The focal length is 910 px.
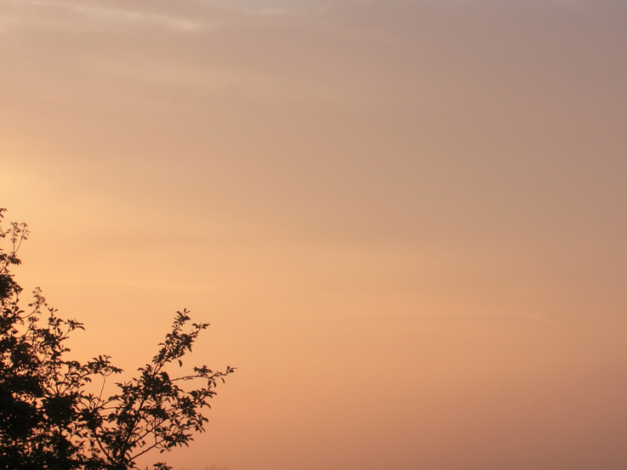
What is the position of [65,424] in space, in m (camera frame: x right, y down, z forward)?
(-3.68, 2.83, 13.80)

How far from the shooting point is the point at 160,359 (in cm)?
1517

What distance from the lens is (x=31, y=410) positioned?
44.0 feet

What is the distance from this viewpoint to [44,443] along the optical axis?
1354cm

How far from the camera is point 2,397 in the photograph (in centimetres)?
1316

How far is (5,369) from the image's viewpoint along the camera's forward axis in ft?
46.7

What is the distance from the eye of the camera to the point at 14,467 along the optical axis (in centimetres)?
1299

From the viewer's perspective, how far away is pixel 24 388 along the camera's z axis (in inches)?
537

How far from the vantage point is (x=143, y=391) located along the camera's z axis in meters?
14.7

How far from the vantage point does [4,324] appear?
15654 mm
